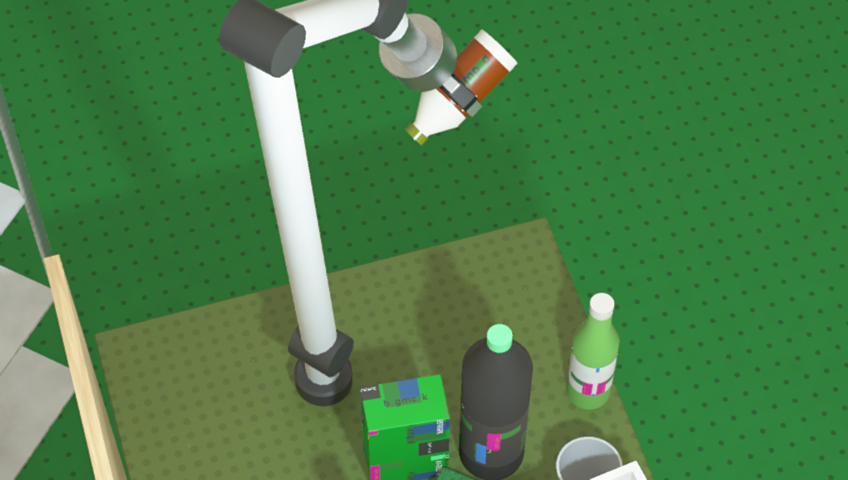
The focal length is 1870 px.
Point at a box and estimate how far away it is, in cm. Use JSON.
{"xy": [405, 429], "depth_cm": 235.9}
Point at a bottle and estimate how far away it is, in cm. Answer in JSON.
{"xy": [494, 405], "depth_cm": 231.1}
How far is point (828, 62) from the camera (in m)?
3.755
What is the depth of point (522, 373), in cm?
229.4
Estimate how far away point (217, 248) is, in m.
3.512
